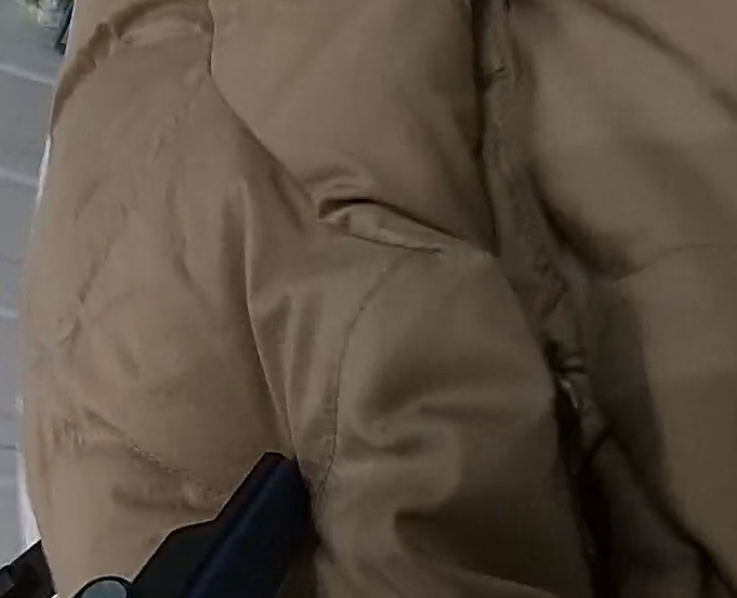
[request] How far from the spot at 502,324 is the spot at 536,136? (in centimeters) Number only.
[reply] 3.7
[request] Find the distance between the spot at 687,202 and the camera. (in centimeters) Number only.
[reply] 9.0
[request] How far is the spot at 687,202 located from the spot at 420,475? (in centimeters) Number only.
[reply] 5.7
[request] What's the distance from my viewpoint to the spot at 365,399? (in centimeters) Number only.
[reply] 9.9
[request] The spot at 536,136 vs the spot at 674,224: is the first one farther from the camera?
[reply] yes
